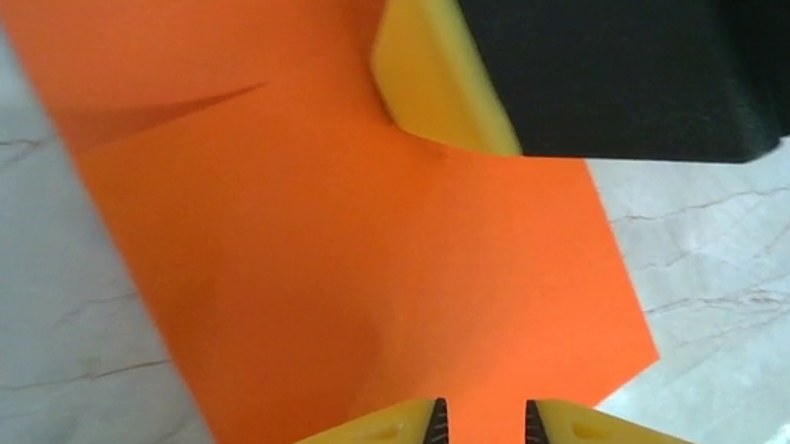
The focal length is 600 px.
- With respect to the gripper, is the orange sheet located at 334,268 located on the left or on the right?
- left
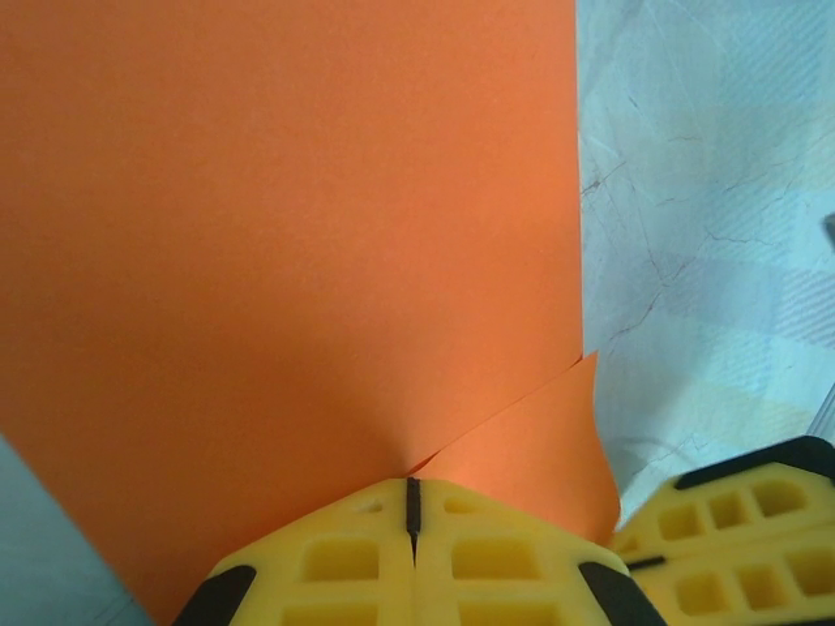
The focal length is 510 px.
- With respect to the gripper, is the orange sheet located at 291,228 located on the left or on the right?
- left
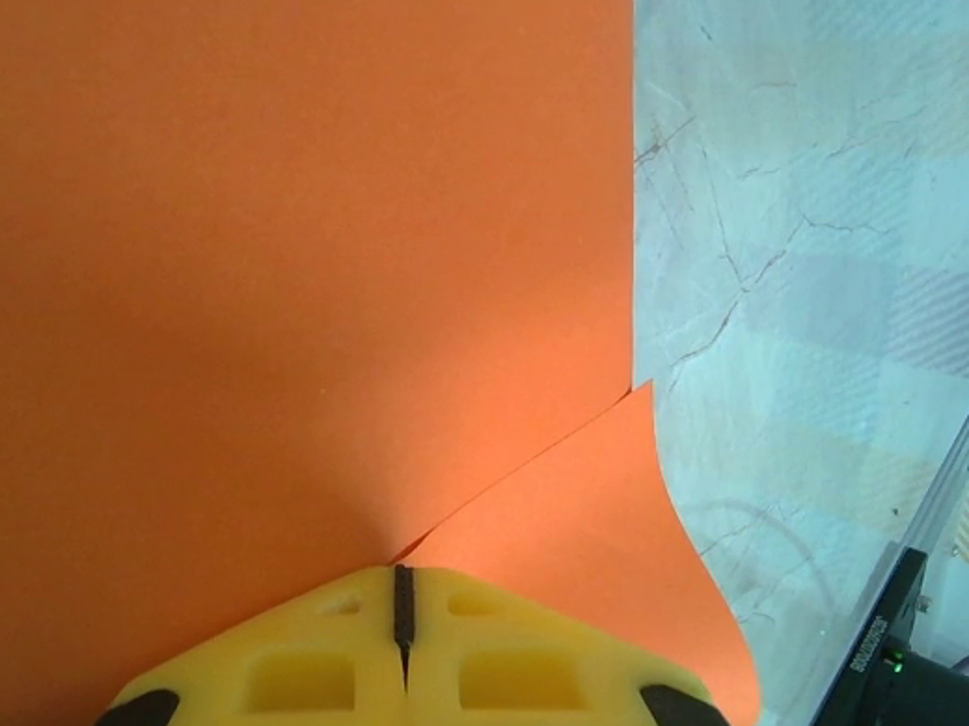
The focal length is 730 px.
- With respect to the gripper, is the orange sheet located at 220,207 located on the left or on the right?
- left
